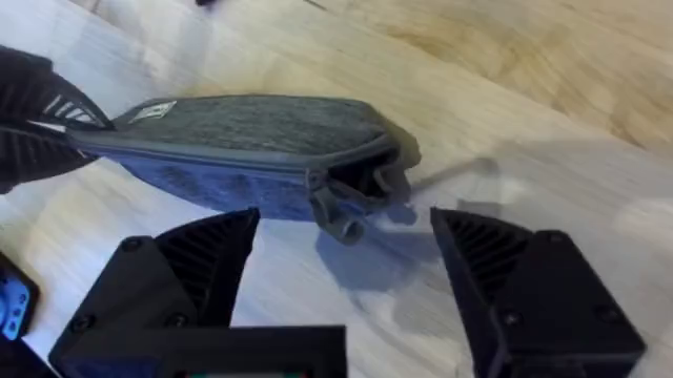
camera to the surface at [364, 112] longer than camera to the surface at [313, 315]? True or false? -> false
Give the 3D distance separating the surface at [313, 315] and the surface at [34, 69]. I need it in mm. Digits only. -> 249
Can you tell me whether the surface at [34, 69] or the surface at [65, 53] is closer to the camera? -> surface at [34, 69]
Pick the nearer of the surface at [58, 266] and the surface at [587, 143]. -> surface at [587, 143]
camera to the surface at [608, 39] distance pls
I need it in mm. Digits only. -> 224
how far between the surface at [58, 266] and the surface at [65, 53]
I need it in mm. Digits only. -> 219
